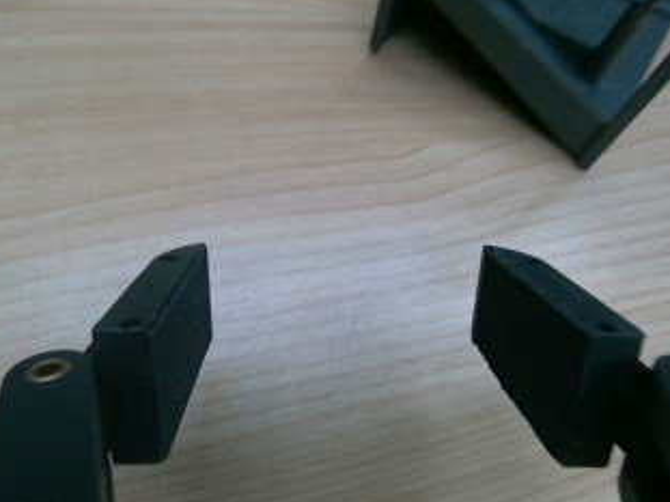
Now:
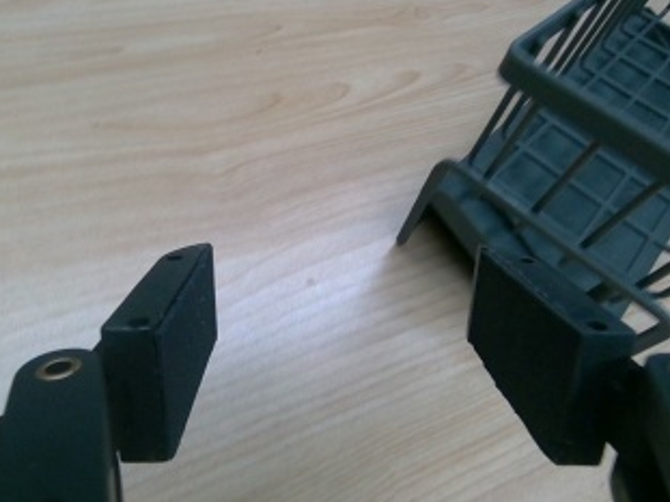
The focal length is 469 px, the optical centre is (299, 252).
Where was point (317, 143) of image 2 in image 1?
hidden
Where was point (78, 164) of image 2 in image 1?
[266, 27]
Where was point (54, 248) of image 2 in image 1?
[242, 106]
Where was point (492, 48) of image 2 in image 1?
out of view
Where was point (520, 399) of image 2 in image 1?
on the gripper
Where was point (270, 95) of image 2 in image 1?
out of view
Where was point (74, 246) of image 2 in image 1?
[263, 106]
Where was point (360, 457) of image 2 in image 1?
hidden
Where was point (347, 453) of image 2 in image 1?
hidden
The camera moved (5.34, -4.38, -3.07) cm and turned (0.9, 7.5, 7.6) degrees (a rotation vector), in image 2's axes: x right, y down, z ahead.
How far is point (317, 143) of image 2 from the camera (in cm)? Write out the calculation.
Same point in image 1: hidden, so can't triangulate
Depth by eye: about 24.8 cm
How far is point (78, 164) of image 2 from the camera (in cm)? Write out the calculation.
Same point in image 1: (266, 27)
Lens distortion: small
Corrected for the turn = (266, 27) rotated by (-0.9, -7.5, -7.6) degrees = (174, 42)
Shift in y = 42 - 164 = -122 px
Pixels from centre = 42 - 252 = -210 px
Depth = (focal length * move down - pixels from centre * move ahead) / shift = (469 * (-4.38) - (-210) * (-3.07)) / (-122) = (-2054.22 - 644.7) / (-122) = -2698.92 / (-122) = 22.1 cm
